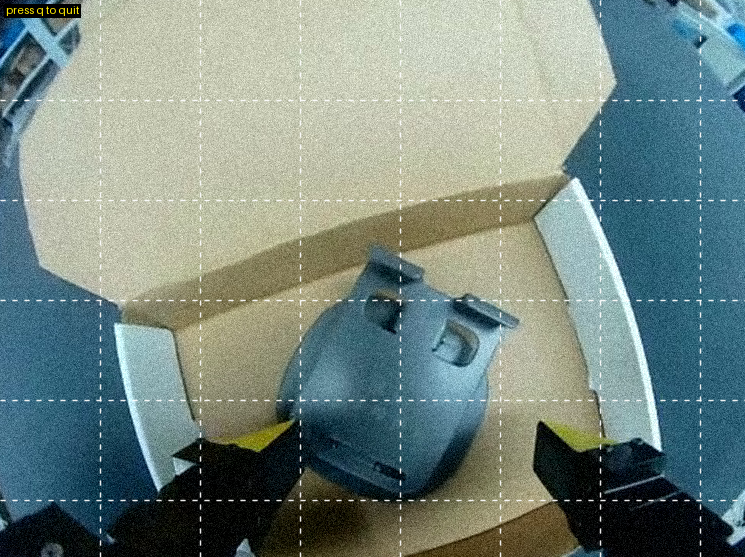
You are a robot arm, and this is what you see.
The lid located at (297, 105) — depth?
The distance between the lens and the lid located at (297, 105) is 3.4 inches.
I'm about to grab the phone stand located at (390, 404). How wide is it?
Measured across, the phone stand located at (390, 404) comes to 3.5 inches.
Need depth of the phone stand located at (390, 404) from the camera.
In camera coordinates, the phone stand located at (390, 404) has a depth of 5.0 inches.
